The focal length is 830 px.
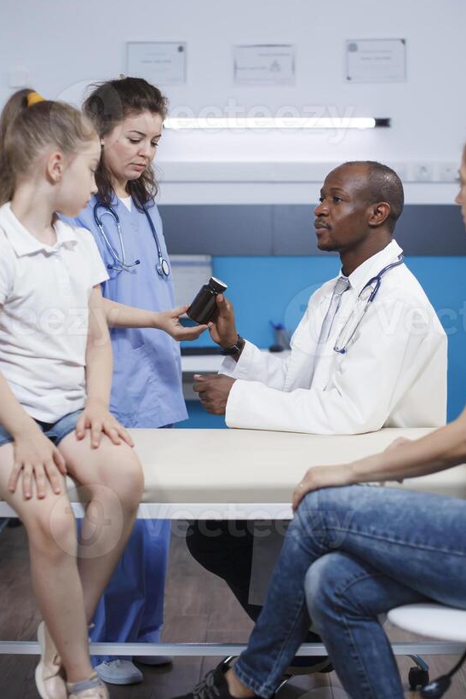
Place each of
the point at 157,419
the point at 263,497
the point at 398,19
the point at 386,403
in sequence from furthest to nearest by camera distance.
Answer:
the point at 398,19, the point at 157,419, the point at 386,403, the point at 263,497

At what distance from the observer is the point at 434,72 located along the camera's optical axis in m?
3.77

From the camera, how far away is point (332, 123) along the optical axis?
12.4 ft

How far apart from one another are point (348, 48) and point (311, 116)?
354mm

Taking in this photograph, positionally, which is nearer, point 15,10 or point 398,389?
point 398,389

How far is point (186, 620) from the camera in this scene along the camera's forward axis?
242 centimetres

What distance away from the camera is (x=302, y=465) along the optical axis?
4.48 ft

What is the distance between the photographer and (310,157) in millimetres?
3810

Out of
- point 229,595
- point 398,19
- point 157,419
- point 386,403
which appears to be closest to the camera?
point 386,403

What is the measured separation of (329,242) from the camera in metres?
1.86

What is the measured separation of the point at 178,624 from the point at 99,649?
900 mm

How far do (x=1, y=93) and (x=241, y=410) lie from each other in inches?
109

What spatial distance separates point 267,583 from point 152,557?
39cm

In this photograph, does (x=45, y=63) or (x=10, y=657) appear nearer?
(x=10, y=657)

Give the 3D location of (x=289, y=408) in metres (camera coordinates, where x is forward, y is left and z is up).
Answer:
(1.65, -0.11, -0.12)

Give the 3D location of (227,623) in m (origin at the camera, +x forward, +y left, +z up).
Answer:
(2.38, 0.02, -0.78)

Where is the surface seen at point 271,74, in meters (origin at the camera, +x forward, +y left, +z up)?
(3.77, -0.18, 1.26)

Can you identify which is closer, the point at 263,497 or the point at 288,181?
the point at 263,497

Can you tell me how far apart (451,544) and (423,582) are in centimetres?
7

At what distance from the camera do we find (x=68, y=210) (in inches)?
59.5

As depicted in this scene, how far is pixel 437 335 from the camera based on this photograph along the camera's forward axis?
1.65 m

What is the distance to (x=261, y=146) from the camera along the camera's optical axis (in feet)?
12.5

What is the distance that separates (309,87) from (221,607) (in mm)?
2388
